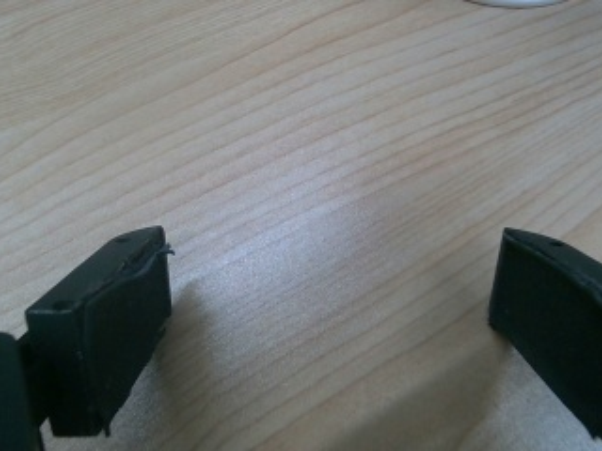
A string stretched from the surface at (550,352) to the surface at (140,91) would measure 13.8cm.
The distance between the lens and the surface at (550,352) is 7.4cm.
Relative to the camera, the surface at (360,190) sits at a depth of 12.0cm.
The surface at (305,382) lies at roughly 9.5cm from the camera.
